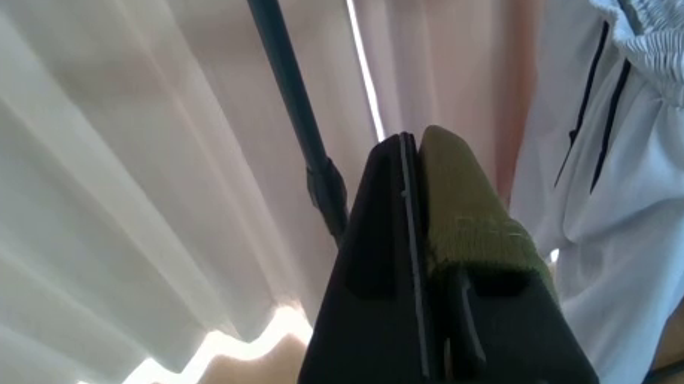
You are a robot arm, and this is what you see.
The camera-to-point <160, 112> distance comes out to 24.8in.
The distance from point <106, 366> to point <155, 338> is 5.7in.
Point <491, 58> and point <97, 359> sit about 38.1in from each other.
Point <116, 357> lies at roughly 41.4in from the camera.
